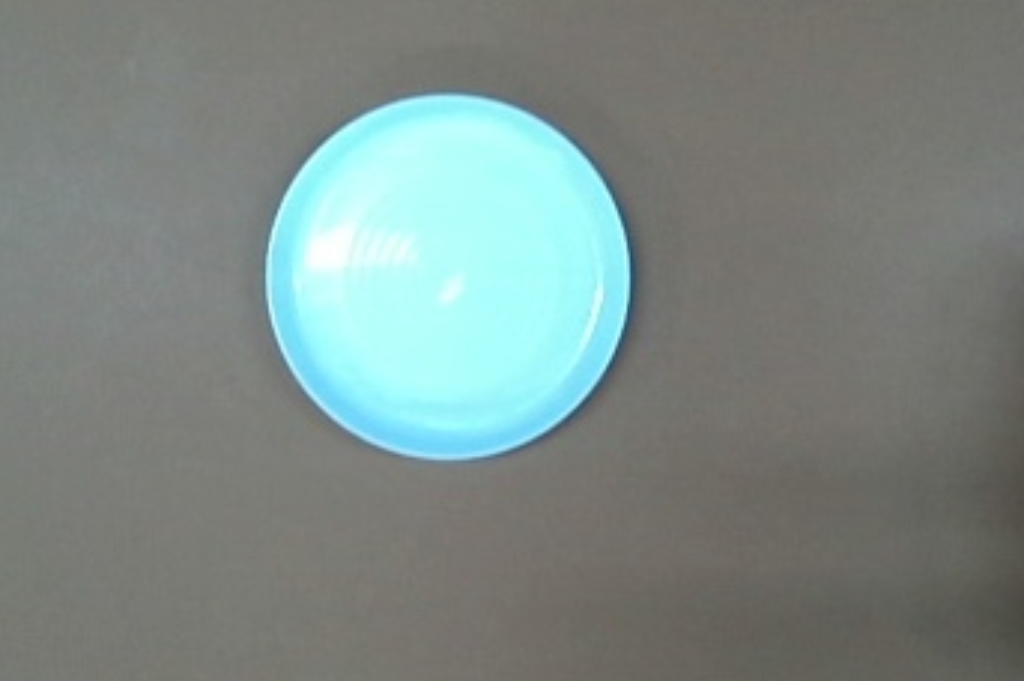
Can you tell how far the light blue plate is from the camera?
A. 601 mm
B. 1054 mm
A. 601 mm
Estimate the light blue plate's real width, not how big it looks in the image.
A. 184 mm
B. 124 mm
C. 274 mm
A. 184 mm
